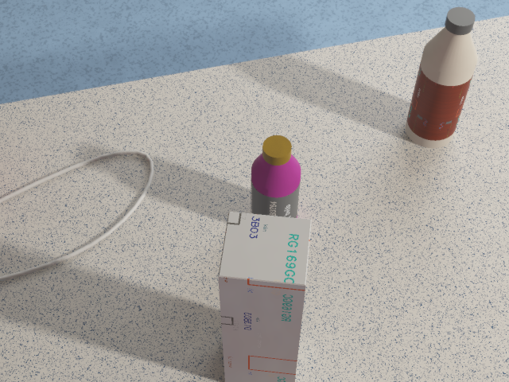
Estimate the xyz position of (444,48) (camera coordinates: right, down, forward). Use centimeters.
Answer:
(20.8, -15.6, 88.0)

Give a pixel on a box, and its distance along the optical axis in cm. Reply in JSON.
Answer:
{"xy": [262, 295], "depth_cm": 65.6}

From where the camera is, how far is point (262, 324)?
27.51 inches

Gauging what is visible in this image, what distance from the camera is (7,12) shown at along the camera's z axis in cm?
216.8

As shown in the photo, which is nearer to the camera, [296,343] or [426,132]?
[296,343]

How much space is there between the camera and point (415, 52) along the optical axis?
3.584 ft

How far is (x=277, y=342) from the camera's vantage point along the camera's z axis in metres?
0.725

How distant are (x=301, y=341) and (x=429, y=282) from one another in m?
0.159

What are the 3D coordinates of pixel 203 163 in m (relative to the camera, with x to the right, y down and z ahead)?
(-0.062, -0.033, 0.981)

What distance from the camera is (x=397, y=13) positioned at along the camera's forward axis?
217.0 centimetres

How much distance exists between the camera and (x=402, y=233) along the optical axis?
0.923 metres

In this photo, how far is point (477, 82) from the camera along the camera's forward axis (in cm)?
106.1

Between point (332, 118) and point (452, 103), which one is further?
point (332, 118)

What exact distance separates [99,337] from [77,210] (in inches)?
6.56

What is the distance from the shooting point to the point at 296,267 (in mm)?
644

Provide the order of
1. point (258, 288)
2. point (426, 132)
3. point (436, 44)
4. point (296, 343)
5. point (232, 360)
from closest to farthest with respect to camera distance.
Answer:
point (258, 288)
point (296, 343)
point (232, 360)
point (436, 44)
point (426, 132)

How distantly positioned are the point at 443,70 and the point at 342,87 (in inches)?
7.47

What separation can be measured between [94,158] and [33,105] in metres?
0.127
